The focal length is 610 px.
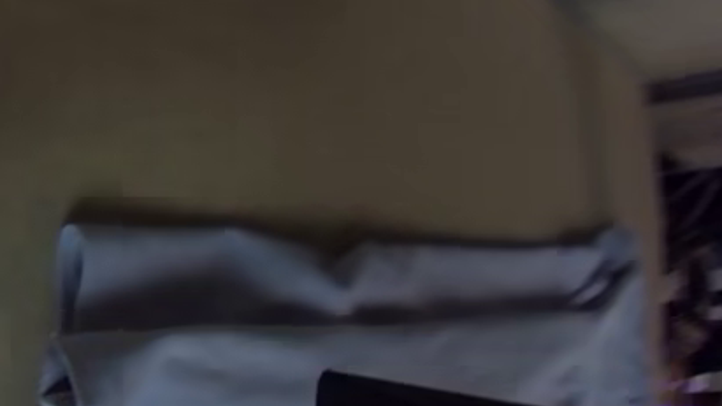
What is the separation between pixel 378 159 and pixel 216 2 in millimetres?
121

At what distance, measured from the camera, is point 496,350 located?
0.374 metres

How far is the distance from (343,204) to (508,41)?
0.911 ft

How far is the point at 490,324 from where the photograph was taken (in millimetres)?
371

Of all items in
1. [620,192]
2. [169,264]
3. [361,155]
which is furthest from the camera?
[620,192]

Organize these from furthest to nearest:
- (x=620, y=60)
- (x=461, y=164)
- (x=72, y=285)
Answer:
(x=620, y=60)
(x=461, y=164)
(x=72, y=285)

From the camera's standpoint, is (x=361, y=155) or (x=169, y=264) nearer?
(x=169, y=264)

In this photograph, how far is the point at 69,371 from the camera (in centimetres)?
17.0

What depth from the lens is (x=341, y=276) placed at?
0.902ft

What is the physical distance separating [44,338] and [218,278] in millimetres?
71

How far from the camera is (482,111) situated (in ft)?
1.412

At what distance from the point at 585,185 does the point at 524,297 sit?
0.210 meters

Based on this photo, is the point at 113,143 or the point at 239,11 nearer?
the point at 113,143

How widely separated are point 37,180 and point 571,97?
548mm

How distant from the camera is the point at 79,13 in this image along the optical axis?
19.2 centimetres

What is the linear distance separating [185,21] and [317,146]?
0.282 feet

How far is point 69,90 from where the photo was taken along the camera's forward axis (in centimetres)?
18.6

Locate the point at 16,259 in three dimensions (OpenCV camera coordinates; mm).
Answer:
(-106, 18, 167)

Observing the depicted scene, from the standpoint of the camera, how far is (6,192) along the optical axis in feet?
0.546

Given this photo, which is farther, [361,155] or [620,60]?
[620,60]

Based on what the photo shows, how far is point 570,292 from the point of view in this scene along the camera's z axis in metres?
0.499

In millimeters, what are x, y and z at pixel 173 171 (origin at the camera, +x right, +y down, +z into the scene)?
(-69, -12, 217)

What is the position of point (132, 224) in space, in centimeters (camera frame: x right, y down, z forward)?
(-7.9, 0.7, 20.1)
